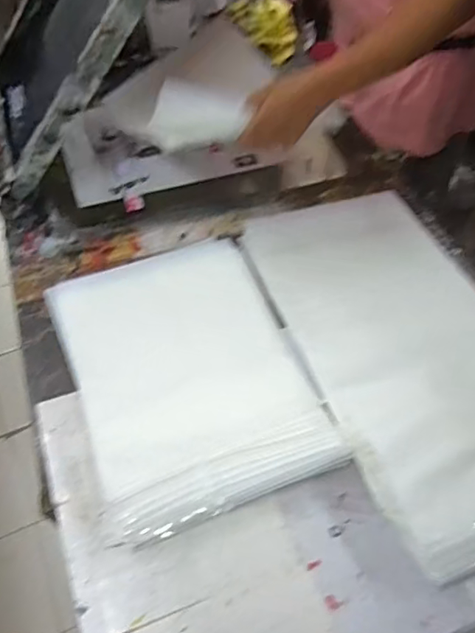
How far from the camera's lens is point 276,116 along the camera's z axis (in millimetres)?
782

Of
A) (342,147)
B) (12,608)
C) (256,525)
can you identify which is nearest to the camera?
(256,525)

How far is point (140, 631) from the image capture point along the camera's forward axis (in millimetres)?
559

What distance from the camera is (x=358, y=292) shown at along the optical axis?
800mm

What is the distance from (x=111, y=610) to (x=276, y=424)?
0.978ft

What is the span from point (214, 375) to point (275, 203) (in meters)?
0.368

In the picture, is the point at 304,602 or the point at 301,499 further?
the point at 301,499

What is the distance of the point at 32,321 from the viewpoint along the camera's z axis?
81.1cm

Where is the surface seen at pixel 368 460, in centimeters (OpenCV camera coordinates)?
(15.9, 17.6, 62.1)

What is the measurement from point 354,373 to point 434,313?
14.1 cm

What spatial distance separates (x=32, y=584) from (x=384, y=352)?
117.8 centimetres

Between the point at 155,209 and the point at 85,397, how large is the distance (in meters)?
0.402

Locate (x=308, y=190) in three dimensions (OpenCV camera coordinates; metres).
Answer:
(0.133, -0.231, 1.000)

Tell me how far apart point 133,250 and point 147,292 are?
0.330 ft

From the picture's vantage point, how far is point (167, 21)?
3.989ft

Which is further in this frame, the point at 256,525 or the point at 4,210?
the point at 4,210

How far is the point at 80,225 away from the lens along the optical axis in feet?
3.138

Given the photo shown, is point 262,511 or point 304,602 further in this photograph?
point 262,511

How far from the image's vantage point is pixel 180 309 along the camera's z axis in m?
0.841

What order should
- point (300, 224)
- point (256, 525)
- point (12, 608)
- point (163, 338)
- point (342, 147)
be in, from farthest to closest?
point (12, 608)
point (342, 147)
point (300, 224)
point (163, 338)
point (256, 525)

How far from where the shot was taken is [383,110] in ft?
3.543

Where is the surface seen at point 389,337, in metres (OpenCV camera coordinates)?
(0.214, 0.030, 0.735)

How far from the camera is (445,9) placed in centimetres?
73.6
